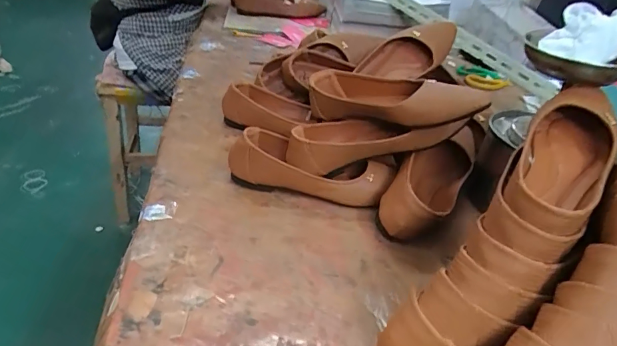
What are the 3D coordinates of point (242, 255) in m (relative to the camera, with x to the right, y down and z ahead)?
(-0.073, 0.092, 0.474)

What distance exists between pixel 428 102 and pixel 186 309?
34.6 cm

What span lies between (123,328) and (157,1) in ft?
3.081

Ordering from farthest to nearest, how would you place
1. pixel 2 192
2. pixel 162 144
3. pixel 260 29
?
pixel 2 192 > pixel 260 29 > pixel 162 144

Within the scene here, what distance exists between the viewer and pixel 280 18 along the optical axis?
114.3 centimetres

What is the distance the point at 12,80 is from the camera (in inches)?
90.03

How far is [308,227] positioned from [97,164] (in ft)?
5.557

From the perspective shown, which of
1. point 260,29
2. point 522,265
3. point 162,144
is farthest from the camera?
point 260,29

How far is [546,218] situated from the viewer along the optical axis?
1.039 ft

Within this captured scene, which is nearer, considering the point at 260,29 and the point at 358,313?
the point at 358,313

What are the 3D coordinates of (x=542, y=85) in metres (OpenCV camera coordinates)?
(0.436, -0.164, 0.796)

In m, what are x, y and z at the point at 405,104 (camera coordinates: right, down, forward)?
(0.114, -0.081, 0.503)

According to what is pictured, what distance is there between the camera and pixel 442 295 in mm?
339

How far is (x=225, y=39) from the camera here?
1.022m

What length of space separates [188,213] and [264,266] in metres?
0.124

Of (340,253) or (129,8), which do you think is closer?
(340,253)

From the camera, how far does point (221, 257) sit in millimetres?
467

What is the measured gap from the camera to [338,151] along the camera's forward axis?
1.727ft

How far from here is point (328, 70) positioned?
64.9 centimetres

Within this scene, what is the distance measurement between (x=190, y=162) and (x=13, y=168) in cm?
145.3

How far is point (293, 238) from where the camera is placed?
0.507 meters

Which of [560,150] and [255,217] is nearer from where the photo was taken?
[560,150]

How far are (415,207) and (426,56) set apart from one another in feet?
1.073
